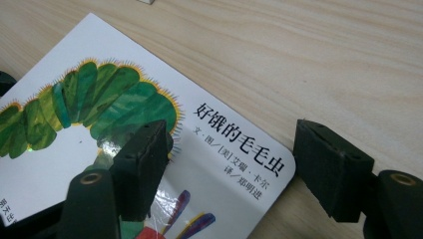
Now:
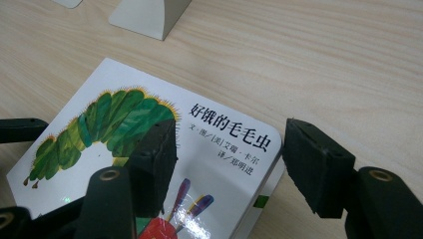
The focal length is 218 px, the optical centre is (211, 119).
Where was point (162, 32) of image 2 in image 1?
out of view
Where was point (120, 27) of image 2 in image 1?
out of view
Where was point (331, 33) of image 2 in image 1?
out of view
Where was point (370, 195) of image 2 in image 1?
on the gripper
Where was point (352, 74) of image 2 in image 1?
[398, 48]
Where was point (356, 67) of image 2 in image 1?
[405, 38]
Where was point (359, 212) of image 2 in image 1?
on the gripper
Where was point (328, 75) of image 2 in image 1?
[361, 49]
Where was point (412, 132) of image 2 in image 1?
out of view
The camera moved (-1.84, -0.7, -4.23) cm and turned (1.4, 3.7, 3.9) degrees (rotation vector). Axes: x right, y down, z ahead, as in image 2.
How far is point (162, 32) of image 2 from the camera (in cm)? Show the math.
In image 1: out of view, so can't triangulate
Estimated depth ≈ 22.0 cm
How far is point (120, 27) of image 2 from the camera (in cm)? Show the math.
In image 1: out of view, so can't triangulate
Estimated depth ≈ 23.7 cm
